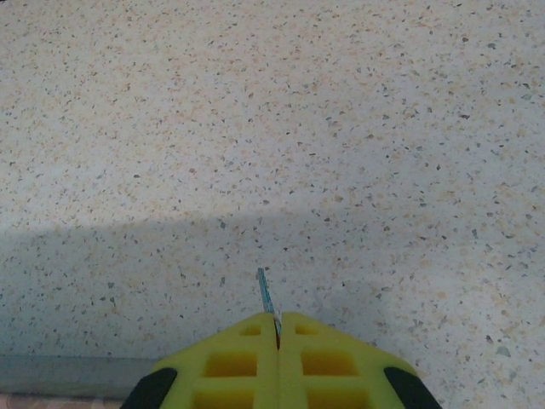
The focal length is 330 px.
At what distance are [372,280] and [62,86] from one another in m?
0.267

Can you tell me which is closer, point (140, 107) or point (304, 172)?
point (304, 172)

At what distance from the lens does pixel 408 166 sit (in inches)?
7.04

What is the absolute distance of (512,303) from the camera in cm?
15.1

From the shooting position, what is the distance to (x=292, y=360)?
0.067 metres

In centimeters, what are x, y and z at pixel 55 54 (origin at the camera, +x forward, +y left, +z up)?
(26.9, 17.8, 12.6)

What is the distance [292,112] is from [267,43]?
0.057 m

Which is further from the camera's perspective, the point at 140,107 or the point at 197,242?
the point at 140,107

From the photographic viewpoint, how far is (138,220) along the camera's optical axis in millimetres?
208

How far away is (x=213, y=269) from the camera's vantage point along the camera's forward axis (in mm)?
188

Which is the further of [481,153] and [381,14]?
[381,14]

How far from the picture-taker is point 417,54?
0.642 ft

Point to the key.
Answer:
[266, 293]

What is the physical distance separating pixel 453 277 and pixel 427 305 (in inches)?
0.73

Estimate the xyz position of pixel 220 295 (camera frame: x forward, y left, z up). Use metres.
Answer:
(0.183, 0.029, -0.048)

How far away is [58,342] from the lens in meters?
0.197

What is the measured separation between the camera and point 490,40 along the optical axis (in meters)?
0.187

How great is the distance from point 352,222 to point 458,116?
0.271ft
